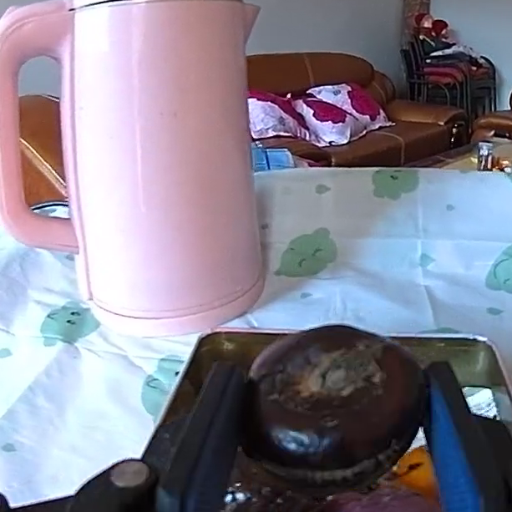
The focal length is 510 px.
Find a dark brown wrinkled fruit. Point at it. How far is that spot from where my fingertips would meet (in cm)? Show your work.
Where the fingertips would meet: pixel (330, 379), depth: about 13.1 cm
Dark brown wrinkled fruit: pixel (334, 397), depth: about 10.2 cm
Ahead = object depth - fingertip depth = 10.2 - 13.1 = -2.9 cm
Right of the fingertips: about 0.1 cm
Down from the fingertips: about -0.4 cm
Distance = sqrt(ahead^2 + right^2 + down^2) = sqrt((-2.9)^2 + 0.1^2 + (-0.4)^2) = 2.9 cm
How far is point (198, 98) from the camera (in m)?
0.300
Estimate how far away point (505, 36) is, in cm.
404.5
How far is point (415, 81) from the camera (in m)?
4.057
